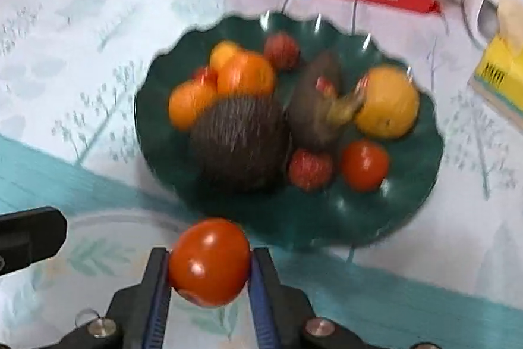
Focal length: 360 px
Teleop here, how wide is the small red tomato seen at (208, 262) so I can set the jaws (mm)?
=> 25 millimetres
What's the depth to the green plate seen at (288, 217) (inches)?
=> 8.9 inches
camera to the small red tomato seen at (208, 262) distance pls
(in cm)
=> 10.3 centimetres
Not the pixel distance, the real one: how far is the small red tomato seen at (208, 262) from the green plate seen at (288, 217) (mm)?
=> 133 millimetres
